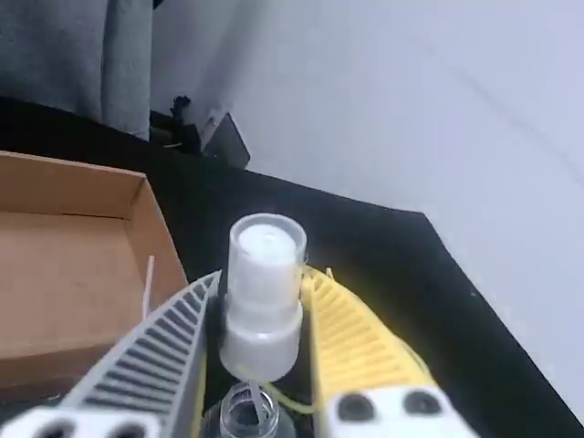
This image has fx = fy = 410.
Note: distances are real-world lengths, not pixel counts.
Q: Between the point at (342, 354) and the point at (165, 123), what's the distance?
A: 166.3 centimeters
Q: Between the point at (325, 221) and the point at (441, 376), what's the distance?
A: 24.4 centimeters
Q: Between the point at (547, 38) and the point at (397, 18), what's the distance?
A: 34.9 centimeters
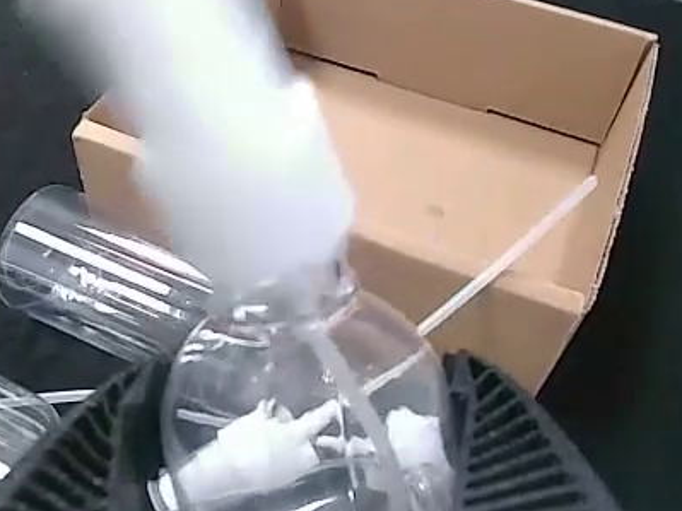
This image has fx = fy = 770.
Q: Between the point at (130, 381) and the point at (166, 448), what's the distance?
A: 1.1 centimeters
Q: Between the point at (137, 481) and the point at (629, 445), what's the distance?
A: 17.5 centimeters
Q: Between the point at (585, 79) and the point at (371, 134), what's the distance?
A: 8.7 centimeters
